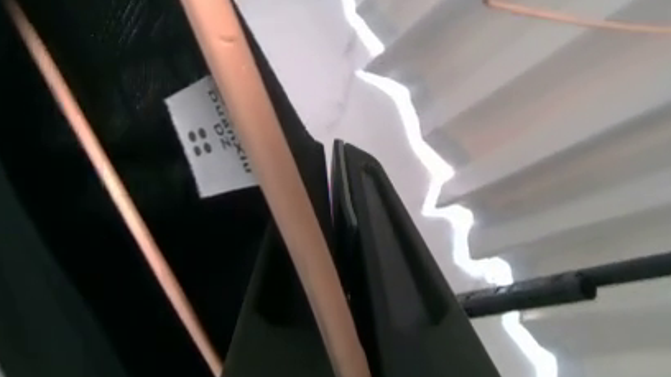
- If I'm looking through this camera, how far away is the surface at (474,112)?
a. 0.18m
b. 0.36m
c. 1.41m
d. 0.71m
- c. 1.41m
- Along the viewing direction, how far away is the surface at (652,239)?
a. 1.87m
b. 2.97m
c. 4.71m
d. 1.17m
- d. 1.17m
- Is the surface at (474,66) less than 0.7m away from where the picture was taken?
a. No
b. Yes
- a. No
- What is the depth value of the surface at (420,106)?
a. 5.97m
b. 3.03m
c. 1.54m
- c. 1.54m
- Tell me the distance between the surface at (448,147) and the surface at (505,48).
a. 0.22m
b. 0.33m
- b. 0.33m
